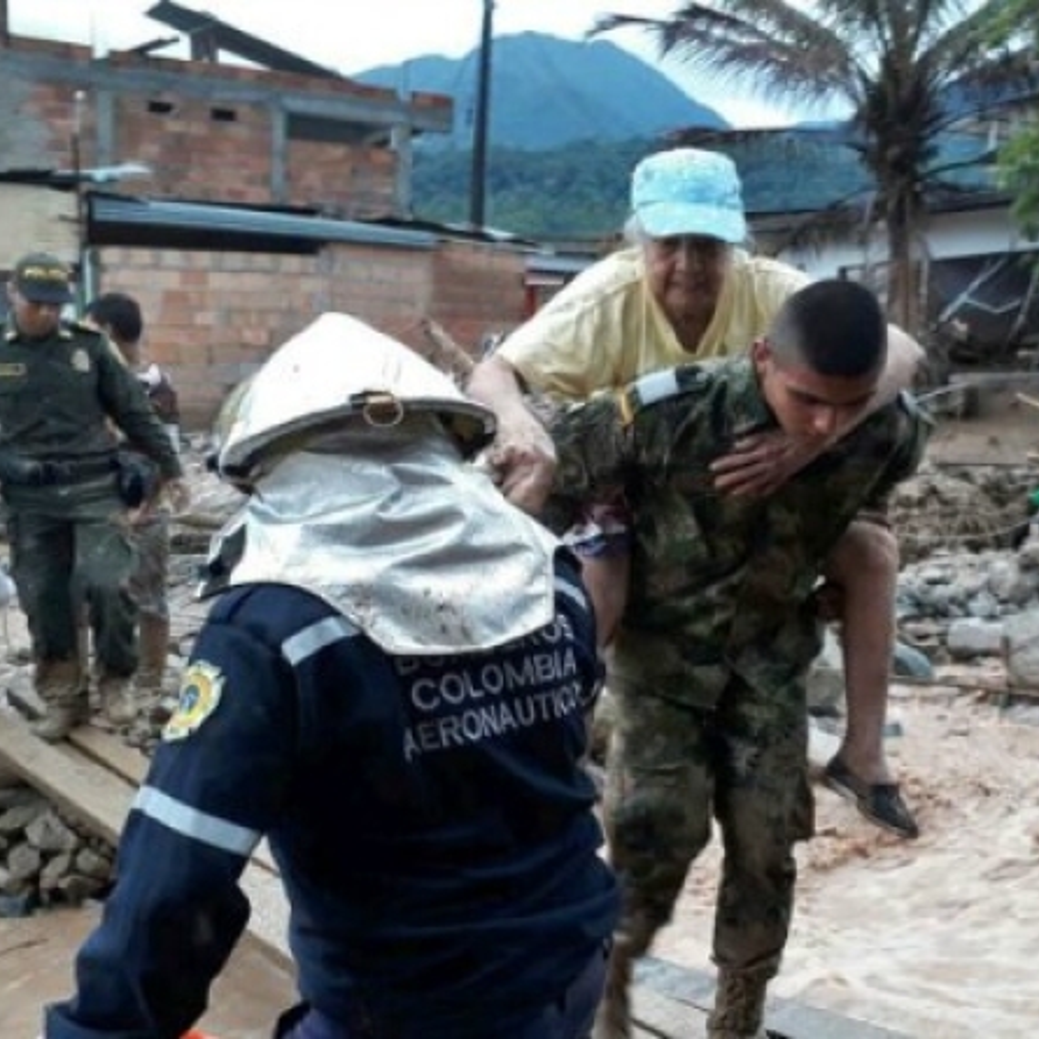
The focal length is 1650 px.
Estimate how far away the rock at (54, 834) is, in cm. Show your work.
Edges: (36, 816), (71, 852)
True size ≈ 19.1 cm
Size in pixels = √((71 - 36)² + (852 - 816)²) = 50 px
Distance from the camera = focal length × true size / size in pixels = 1650 × 19.1 / 50 = 630.3 cm
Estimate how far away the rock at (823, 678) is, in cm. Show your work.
Edges: (824, 632), (827, 716)
True size ≈ 37.7 cm
Size in pixels = √((827 - 824)² + (716 - 632)²) = 84 px
Distance from the camera = focal length × true size / size in pixels = 1650 × 37.7 / 84 = 740.5 cm
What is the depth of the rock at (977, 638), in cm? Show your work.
Edges: (944, 639), (1004, 638)
True size ≈ 34.5 cm
Size in pixels = √((1004 - 944)² + (639 - 638)²) = 60 px
Distance from the camera = focal length × true size / size in pixels = 1650 × 34.5 / 60 = 948.8 cm
